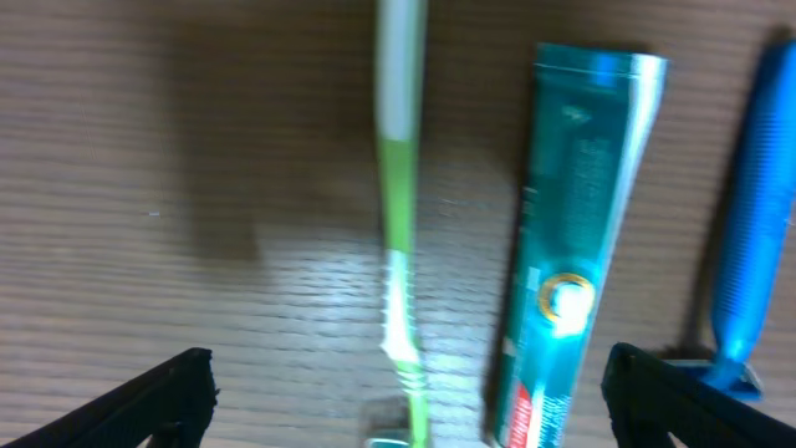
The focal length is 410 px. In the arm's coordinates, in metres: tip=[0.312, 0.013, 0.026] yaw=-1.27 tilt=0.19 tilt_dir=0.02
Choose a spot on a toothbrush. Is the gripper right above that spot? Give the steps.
Toothbrush: pixel (398, 249)
Spot straight below the gripper: (392, 304)
Gap right in the image ≈ 0.002 m
Gap up in the image ≈ 0.019 m
Image right, in the arm's axes = (cos(yaw), sin(yaw)) = (cos(-1.27), sin(-1.27)) = (0.296, -0.955)
Image up, in the arm's axes = (-sin(yaw), cos(yaw)) = (0.955, 0.296)
Move = gap right × image right + gap up × image up = 0.002 × (0.296, -0.955) + 0.019 × (0.955, 0.296) = (0.019, 0.004) m
Goal = tip + move = (0.312, 0.013) + (0.019, 0.004) = (0.331, 0.017) m
Length of the move = √(0.019² + 0.004²) = 0.019 m
Lined up (within 0.02 m)? 0.019 < 0.02, so yes
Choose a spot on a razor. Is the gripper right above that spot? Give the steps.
Razor: pixel (753, 224)
Spot straight below the gripper: (392, 304)
Gap right in the image ≈ 0.107 m
Gap up in the image ≈ 0.028 m
Image right, in the arm's axes = (cos(yaw), sin(yaw)) = (cos(-1.27), sin(-1.27)) = (0.296, -0.955)
Image up, in the arm's axes = (-sin(yaw), cos(yaw)) = (0.955, 0.296)
Move = gap right × image right + gap up × image up = 0.107 × (0.296, -0.955) + 0.028 × (0.955, 0.296) = (0.058, -0.094) m
Goal = tip + move = (0.312, 0.013) + (0.058, -0.094) = (0.370, -0.081) m
Length of the move = √(0.058² + (-0.094)²) = 0.110 m
Lined up (within 0.02 m)? 0.110 ≥ 0.02, so no
